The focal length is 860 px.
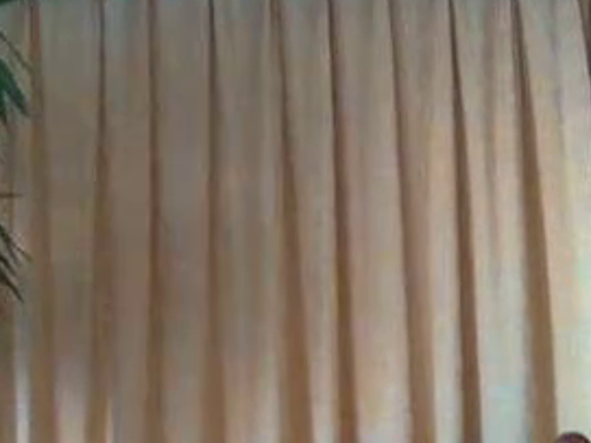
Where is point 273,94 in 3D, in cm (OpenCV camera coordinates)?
(-6.6, -36.6, 258.7)

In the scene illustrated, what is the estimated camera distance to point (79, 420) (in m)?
2.418

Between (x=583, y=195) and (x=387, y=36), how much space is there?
2.384 feet

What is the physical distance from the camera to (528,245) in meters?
2.473

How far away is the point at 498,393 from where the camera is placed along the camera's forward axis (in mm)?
2390

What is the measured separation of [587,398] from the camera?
7.694 ft

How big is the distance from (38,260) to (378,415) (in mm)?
1088

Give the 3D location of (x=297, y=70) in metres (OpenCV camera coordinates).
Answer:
(0.004, -0.436, 2.600)

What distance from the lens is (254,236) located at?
250.5 cm

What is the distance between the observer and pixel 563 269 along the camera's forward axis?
244.1 cm

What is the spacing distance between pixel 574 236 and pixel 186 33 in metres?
1.270

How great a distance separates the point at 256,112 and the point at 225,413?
2.898ft

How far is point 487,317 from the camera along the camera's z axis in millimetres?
2434

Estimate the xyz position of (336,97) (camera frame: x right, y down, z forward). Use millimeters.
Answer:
(118, -357, 2580)

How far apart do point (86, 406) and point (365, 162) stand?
3.525ft

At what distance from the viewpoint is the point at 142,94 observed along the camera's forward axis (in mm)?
2597

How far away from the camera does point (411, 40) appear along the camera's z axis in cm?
260.8

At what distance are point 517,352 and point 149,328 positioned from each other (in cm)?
104.8
